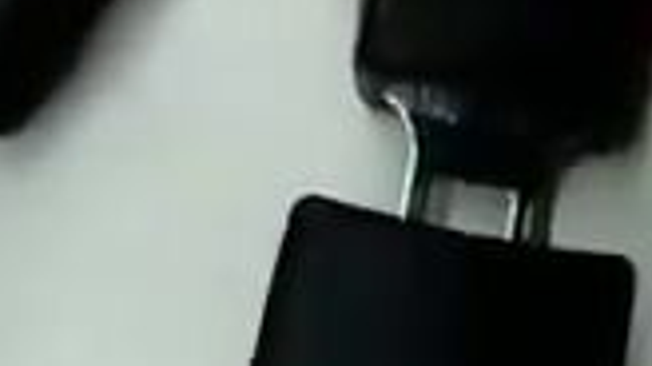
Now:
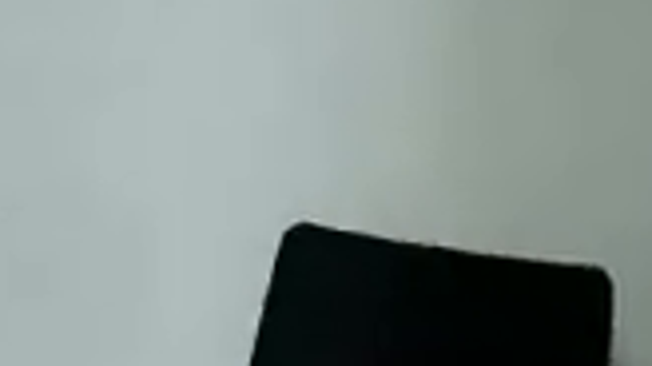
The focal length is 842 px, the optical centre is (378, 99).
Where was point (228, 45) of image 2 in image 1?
out of view
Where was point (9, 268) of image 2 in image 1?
out of view
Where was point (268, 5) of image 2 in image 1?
out of view
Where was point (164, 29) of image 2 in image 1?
out of view
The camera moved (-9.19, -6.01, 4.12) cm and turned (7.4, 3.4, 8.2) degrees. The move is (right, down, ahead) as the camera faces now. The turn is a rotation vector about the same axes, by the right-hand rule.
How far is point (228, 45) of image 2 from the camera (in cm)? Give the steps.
Match in image 1: out of view, so can't triangulate
Depth by eye ≈ 17.8 cm
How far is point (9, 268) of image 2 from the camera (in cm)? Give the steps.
Match in image 1: out of view, so can't triangulate
Depth by eye ≈ 15.0 cm
